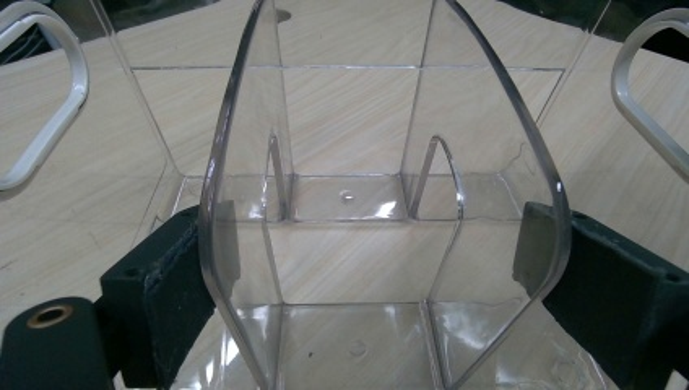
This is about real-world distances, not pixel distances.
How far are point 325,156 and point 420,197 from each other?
8.0 cm

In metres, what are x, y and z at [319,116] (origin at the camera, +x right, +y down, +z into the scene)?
(-0.022, -0.068, 0.304)

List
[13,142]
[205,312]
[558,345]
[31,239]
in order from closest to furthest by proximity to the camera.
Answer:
1. [205,312]
2. [558,345]
3. [31,239]
4. [13,142]

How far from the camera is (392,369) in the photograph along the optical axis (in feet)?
0.566

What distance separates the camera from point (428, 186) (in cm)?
24.1

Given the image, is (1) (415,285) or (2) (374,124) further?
(2) (374,124)

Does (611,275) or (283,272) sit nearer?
(611,275)

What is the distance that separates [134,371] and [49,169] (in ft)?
0.889

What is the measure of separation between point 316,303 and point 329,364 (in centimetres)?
3.3

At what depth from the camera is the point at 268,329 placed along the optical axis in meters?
0.147

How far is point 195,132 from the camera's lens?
28.9 centimetres

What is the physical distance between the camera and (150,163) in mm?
265

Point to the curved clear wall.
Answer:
(350, 202)

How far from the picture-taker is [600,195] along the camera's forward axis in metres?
0.248

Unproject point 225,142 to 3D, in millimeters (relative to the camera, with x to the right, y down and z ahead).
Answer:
(-27, -12, 80)

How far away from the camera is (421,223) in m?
0.230

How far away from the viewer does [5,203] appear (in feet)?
0.777

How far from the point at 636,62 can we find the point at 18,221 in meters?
0.562
